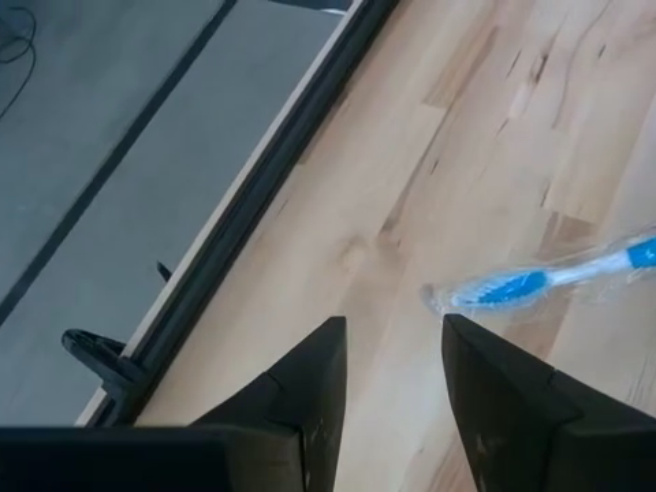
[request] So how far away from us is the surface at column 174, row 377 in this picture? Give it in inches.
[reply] Maybe 12.8 in.
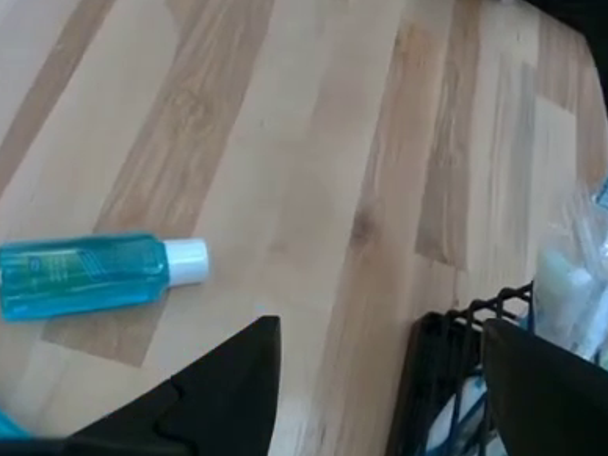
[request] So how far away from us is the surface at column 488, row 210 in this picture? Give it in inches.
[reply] Maybe 14.0 in.
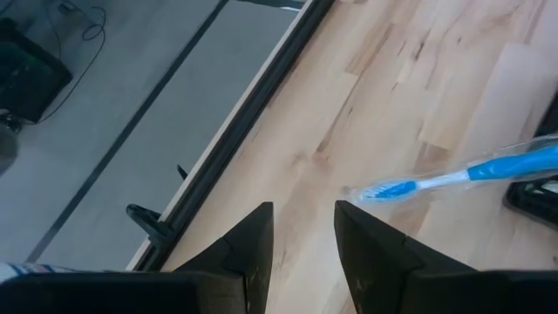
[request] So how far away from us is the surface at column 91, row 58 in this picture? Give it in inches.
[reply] Maybe 91.4 in.
